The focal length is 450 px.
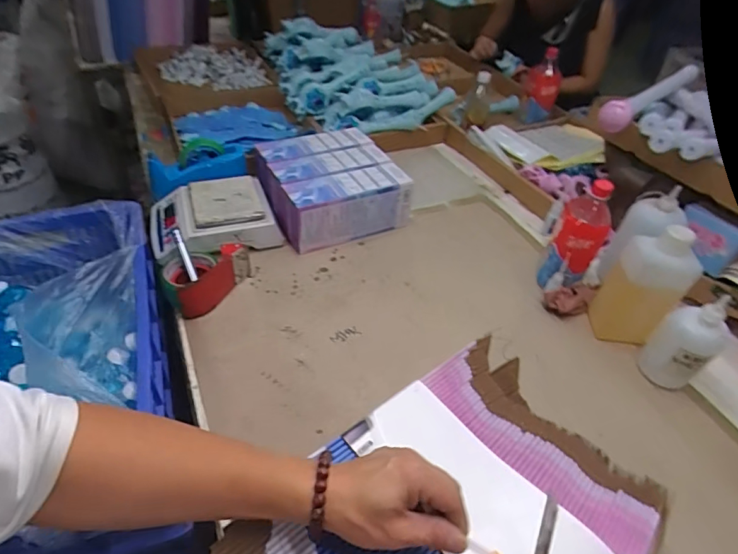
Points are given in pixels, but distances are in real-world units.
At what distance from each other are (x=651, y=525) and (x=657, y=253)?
1.401 feet

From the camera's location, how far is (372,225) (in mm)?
949

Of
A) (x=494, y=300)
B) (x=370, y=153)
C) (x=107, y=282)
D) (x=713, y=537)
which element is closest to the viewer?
(x=713, y=537)

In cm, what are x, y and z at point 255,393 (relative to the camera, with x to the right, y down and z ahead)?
(-16.7, 17.0, 66.6)

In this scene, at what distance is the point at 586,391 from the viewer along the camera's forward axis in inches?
28.71

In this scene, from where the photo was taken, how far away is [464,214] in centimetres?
103.3

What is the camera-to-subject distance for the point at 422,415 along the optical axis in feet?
1.460

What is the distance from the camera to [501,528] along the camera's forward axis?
38.3 cm

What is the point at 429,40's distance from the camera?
200.9cm

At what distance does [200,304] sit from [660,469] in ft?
2.428

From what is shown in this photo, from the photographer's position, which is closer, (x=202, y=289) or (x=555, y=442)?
(x=555, y=442)

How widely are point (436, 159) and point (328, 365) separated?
0.745 metres

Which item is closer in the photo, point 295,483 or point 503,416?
point 295,483

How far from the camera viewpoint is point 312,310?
79.7cm

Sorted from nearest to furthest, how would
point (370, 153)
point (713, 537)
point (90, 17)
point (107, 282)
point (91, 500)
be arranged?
1. point (91, 500)
2. point (713, 537)
3. point (107, 282)
4. point (370, 153)
5. point (90, 17)

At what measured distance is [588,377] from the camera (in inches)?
29.44

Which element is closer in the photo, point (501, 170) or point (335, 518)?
point (335, 518)

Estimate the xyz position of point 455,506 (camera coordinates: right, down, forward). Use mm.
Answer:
(63, 166, 329)

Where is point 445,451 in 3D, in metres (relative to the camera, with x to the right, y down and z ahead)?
(0.071, 0.163, 0.424)

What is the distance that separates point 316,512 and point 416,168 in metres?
1.016

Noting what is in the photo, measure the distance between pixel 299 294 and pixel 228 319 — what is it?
13.5 centimetres

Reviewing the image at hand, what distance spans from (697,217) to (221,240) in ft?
2.969

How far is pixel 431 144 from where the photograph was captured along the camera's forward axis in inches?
51.33
